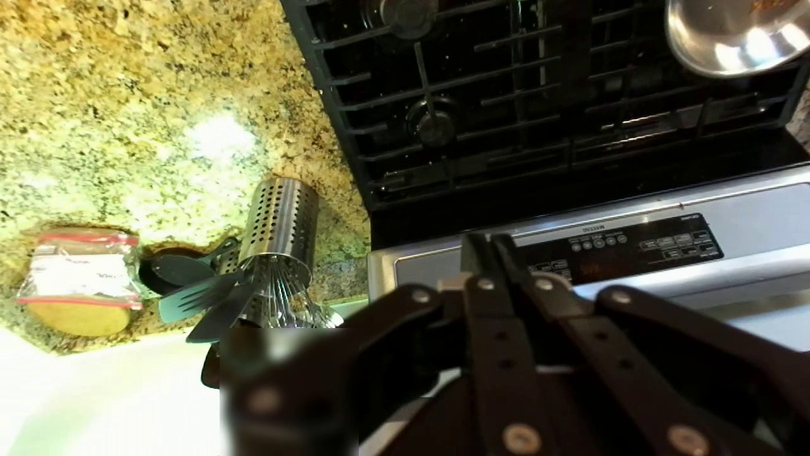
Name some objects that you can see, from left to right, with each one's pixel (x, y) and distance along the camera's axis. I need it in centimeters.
clear plastic bag: [69, 265], 87.2 cm
black ladle: [166, 272], 96.5 cm
black spatula: [186, 302], 66.9 cm
black spatula: [221, 317], 70.0 cm
metal utensil holder: [228, 262], 92.0 cm
metal utensil holder: [281, 221], 76.6 cm
metal whisk: [283, 301], 78.7 cm
metal bowl: [714, 38], 64.8 cm
stainless steel stove: [743, 239], 68.6 cm

